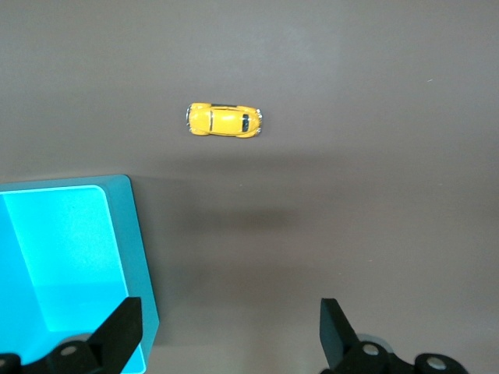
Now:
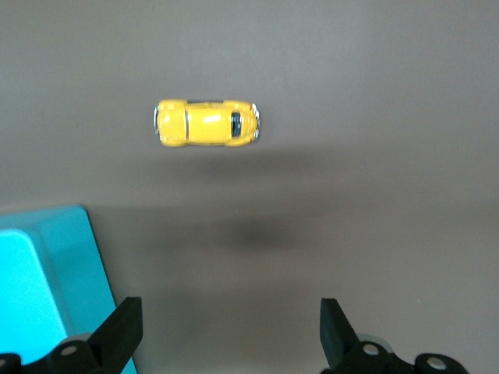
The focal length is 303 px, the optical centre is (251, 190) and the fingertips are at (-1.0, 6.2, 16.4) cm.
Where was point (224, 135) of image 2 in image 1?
[236, 130]
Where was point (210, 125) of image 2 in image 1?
[227, 122]
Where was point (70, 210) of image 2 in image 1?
[120, 178]
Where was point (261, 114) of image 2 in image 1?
[263, 116]
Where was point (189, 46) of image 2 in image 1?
[214, 65]
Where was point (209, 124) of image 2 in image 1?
[226, 121]
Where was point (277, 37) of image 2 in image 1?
[277, 63]
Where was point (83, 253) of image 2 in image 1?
[128, 209]
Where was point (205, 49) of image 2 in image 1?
[225, 68]
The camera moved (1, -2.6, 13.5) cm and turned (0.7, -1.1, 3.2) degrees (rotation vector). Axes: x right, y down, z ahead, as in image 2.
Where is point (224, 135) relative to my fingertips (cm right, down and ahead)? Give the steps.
Same point in image 1: (236, 130)
Lens distortion: small
Corrected for the turn = (236, 130) rotated by (-0.7, 1.1, -3.2) degrees = (239, 135)
Shift in x = 239 - 224 = 15 px
Pixels from centre = 239 - 251 = -12 px
Depth = (focal length * move right - pixels from centre * move ahead) / shift = (303 * 1 - (-12) * 13.5) / 15 = (303 - (-162)) / 15 = 465 / 15 = 31.0 cm
Right of the camera = (x - centre x) * depth / focal length = (224 - 251) * 31.0 / 303 = -2.8 cm
Down from the camera = (y - centre y) * depth / focal length = (135 - 190) * 31.0 / 303 = -5.6 cm
From the fingertips = (right, down, depth) - fingertips = (-2.8, -5.6, 31.0) - (-1.0, 6.2, 16.4) = (-1.8, -11.8, 14.6) cm
Is that point where the fingertips would close? no
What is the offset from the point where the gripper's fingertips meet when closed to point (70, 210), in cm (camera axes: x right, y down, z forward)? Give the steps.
Same point in image 1: (120, 178)
Lens distortion: small
Corrected for the turn = (120, 178) rotated by (-0.7, 1.1, -3.2) degrees = (127, 189)
Shift in x = 127 - 70 = 57 px
Pixels from centre = 127 - 251 = -124 px
Depth = (focal length * move right - pixels from centre * move ahead) / shift = (303 * 1 - (-124) * 13.5) / 57 = (303 - (-1674)) / 57 = 1977 / 57 = 34.7 cm
Right of the camera: about -21.0 cm
Down from the camera: about 2.4 cm
From the fingertips = (right, down, depth) - fingertips = (-21.0, 2.4, 34.7) - (-1.0, 6.2, 16.4) = (-20.0, -3.8, 18.3) cm
Is that point where the fingertips would close? no
